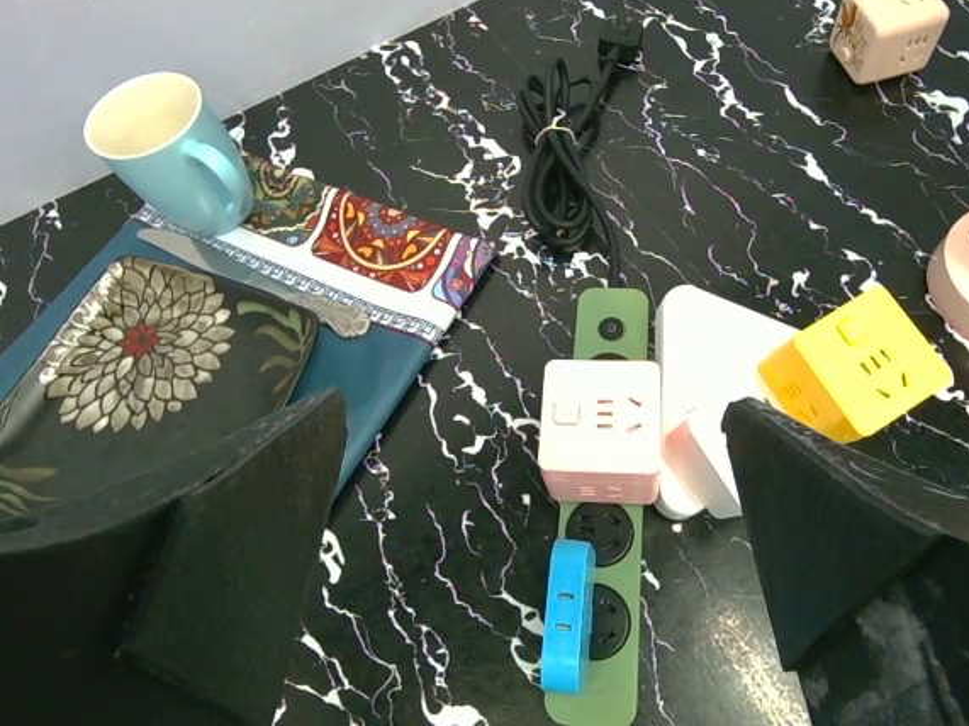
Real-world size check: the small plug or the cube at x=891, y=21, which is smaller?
the small plug
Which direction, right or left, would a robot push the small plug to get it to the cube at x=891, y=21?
right
